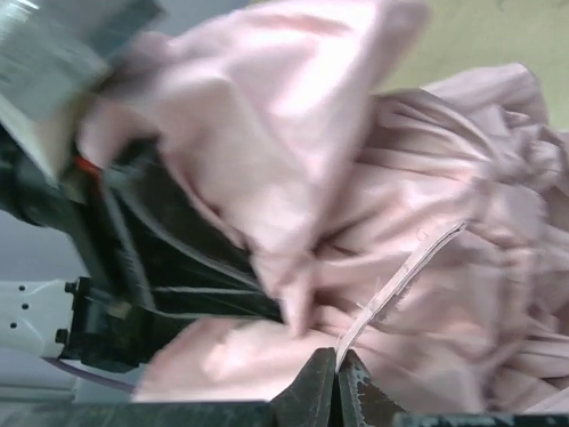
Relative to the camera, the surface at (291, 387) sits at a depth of 10.1 cm.
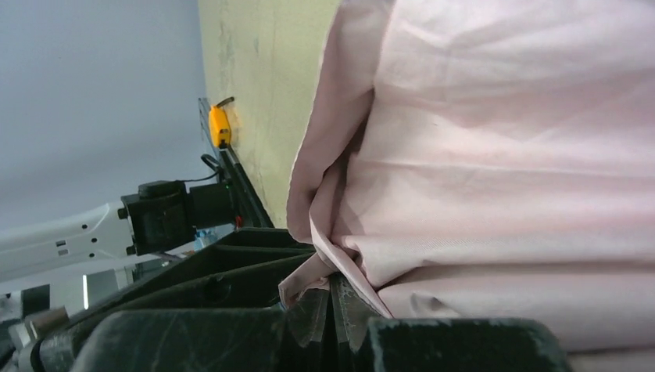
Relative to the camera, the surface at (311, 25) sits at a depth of 21.5 cm.
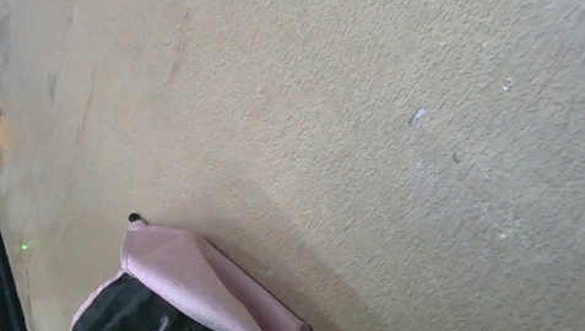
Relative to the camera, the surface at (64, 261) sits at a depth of 26.9 cm.
